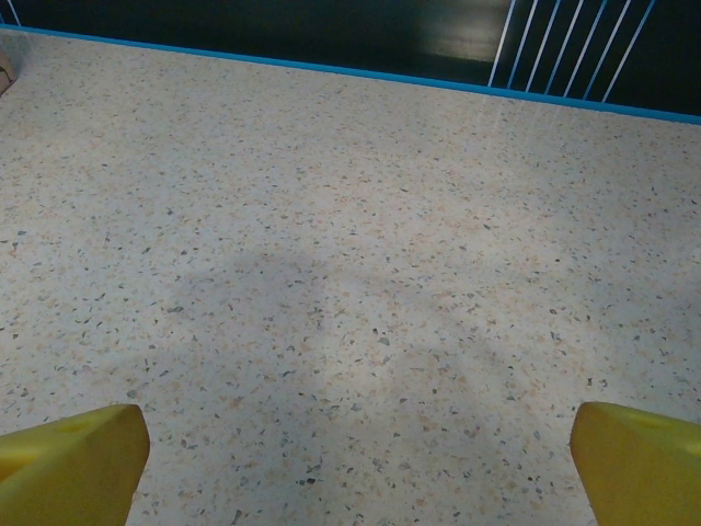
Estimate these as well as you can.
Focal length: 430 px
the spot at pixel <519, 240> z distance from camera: 256 mm
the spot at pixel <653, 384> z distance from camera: 195 mm
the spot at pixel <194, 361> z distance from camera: 189 mm
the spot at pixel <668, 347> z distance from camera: 209 mm
